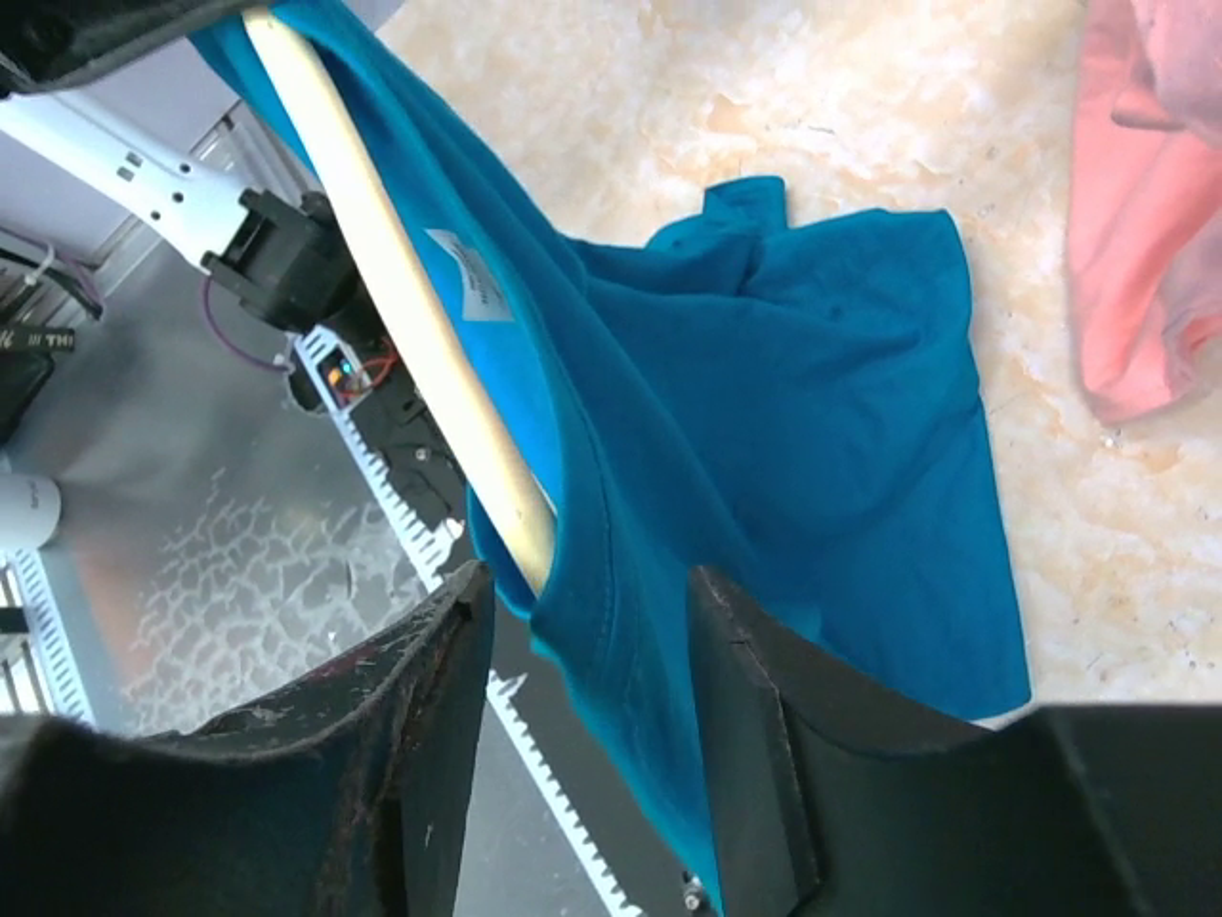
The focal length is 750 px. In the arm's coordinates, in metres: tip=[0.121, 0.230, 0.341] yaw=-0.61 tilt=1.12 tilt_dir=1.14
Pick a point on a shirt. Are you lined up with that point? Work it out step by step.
Shirt: pixel (802, 421)
Spot straight below the gripper: (592, 566)
Gap right in the image ≈ 0.016 m
Gap up in the image ≈ 0.109 m
Image right, in the arm's axes = (cos(yaw), sin(yaw)) = (cos(-0.61), sin(-0.61)) = (0.820, -0.573)
Image up, in the arm's axes = (-sin(yaw), cos(yaw)) = (0.573, 0.820)
Move = gap right · image right + gap up · image up = 0.016 · (0.820, -0.573) + 0.109 · (0.573, 0.820) = (0.076, 0.080) m
Target = tip + move = (0.121, 0.230) + (0.076, 0.080) = (0.197, 0.310) m
Length of the move = √(0.076² + 0.080²) = 0.110 m
Lined up (within 0.02 m)? 0.110 ≥ 0.02, so no
